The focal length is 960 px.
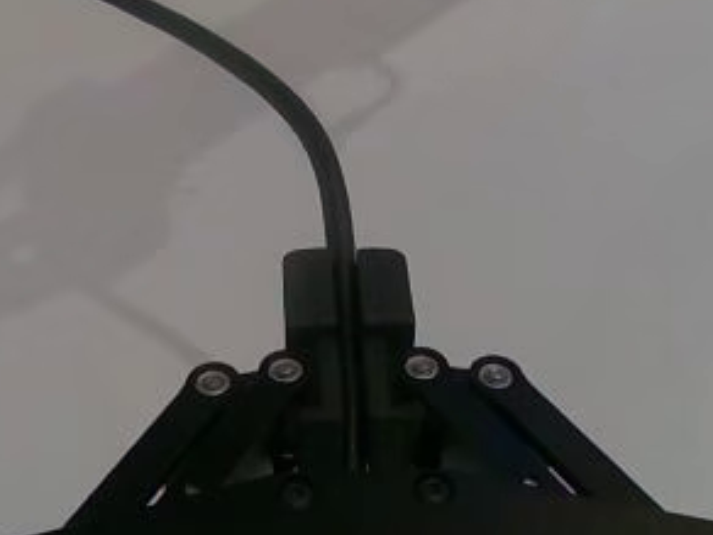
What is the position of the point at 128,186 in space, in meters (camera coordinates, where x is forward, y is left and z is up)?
(0.351, 0.084, 0.030)

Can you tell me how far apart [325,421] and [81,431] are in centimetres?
17.6

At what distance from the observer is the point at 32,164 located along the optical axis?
37.7 cm

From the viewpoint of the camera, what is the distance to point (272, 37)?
36.6 centimetres

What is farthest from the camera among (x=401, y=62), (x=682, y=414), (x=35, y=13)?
(x=35, y=13)

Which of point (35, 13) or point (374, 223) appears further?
point (35, 13)

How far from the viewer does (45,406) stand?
12.26 inches

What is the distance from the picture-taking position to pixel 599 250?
272 mm

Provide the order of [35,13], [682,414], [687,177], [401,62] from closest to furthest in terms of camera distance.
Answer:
[682,414] → [687,177] → [401,62] → [35,13]

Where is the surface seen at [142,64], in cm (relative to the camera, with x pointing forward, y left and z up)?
(38.7, 8.8, 8.4)

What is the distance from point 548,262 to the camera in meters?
0.28

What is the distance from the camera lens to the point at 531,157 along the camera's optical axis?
0.972 feet

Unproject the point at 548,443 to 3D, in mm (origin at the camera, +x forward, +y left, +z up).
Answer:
(138, -27, -24)

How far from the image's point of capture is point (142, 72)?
0.38 meters

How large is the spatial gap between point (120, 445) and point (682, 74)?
8.04 inches

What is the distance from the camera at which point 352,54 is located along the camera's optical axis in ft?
1.13

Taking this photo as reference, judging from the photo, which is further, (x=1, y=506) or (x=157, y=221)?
(x=157, y=221)

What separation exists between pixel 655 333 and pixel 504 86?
0.10 m

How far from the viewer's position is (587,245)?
27.4 centimetres

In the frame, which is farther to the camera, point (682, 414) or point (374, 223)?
point (374, 223)

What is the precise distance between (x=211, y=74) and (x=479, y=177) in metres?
0.13

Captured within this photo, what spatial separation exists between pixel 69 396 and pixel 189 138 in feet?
0.34

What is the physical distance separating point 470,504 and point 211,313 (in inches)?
7.86
